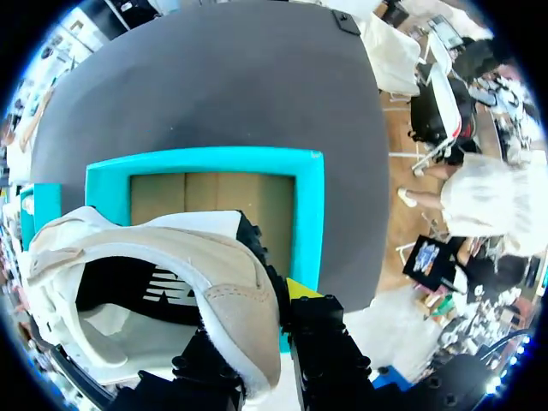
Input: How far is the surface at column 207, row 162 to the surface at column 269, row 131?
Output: 6.0 inches
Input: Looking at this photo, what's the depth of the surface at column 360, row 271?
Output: 14.7 inches
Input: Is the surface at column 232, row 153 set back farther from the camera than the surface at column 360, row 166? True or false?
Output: false
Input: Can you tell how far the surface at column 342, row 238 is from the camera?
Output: 14.2 inches
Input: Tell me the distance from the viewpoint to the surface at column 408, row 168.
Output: 46.5 inches
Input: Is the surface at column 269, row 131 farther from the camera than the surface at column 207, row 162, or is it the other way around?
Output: the surface at column 269, row 131
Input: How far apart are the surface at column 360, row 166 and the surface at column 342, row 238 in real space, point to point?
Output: 6.4 inches
